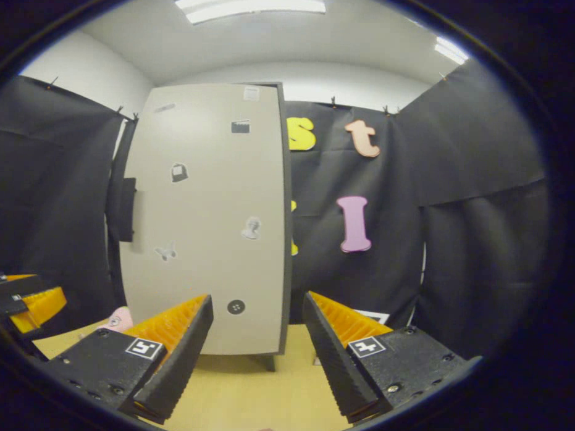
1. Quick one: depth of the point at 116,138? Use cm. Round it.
74 cm, roughly.
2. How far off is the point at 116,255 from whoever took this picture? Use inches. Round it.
Close to 25 in.
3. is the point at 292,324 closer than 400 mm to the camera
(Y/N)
N.
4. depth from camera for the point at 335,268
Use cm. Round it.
It's roughly 82 cm from the lens.
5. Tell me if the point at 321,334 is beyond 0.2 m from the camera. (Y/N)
N.
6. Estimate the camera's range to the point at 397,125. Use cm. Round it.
Looks like 96 cm.
